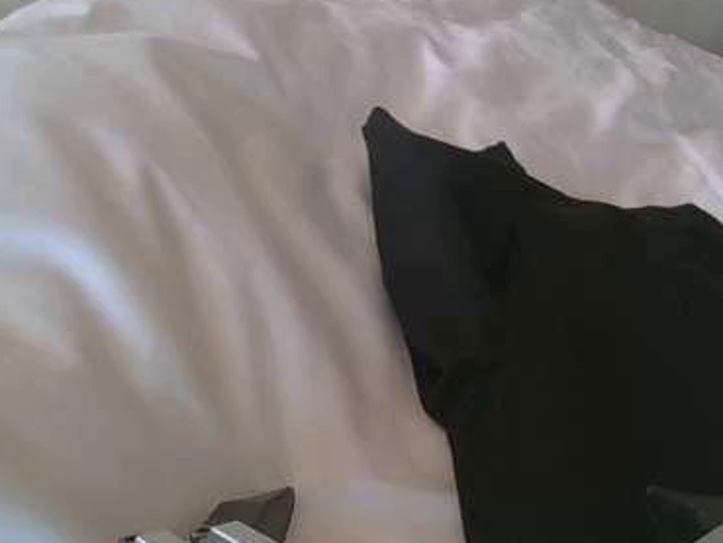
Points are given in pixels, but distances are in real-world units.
- point (484, 355) distance from point (136, 110): 15.2 centimeters
- point (251, 479) vs point (520, 449) closest: point (251, 479)
- depth diff point (678, 2) - point (484, 355): 306.9 centimeters
- straight-line distance point (251, 479) to point (226, 355): 3.7 centimeters
- camera-to-point (136, 110) distance: 28.9 centimeters
- straight-line distance point (678, 171) to point (678, 2): 316.0 centimeters
- camera depth of point (678, 171): 59.3 centimeters
